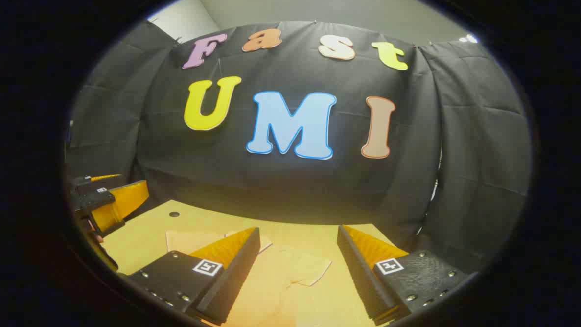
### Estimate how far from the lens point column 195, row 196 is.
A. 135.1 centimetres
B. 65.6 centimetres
B

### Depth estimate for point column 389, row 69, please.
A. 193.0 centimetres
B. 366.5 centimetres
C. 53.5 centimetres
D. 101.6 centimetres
C

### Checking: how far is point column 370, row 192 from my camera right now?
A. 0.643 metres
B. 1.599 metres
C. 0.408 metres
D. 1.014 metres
A

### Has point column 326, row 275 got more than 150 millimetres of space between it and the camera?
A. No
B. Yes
B

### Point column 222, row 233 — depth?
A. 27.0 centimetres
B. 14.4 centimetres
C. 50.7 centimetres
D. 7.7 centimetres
C

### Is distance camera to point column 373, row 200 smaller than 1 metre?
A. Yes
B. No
A

